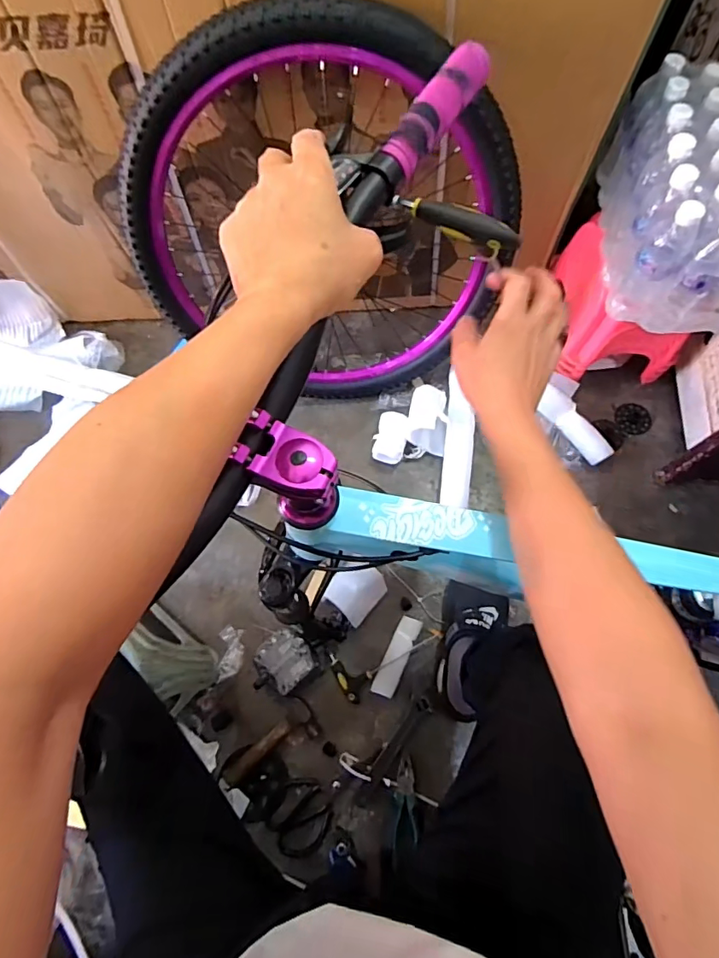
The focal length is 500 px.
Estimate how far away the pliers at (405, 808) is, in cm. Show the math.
Edges: (408, 756), (405, 853)
Real size across the view ≈ 16.3 cm
Apparent size = √((408 − 405)² + (853 − 756)²) = 97 px
Distance from the camera = focal length × real size / apparent size = 500 × 16.3 / 97 = 84.0 cm
